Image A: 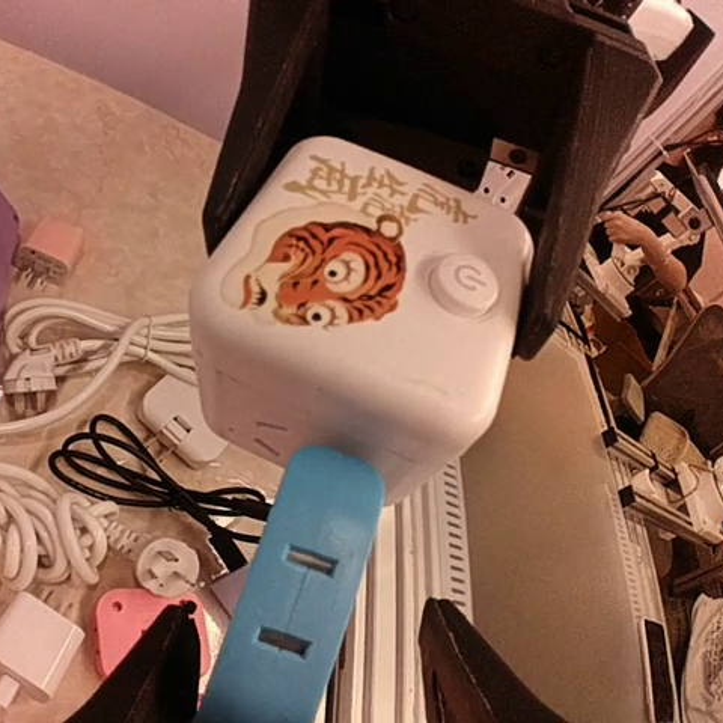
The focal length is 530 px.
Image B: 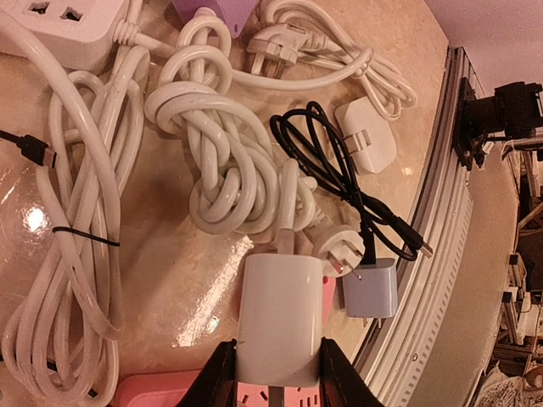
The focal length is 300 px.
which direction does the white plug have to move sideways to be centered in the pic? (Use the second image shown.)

left

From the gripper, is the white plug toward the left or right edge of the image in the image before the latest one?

left

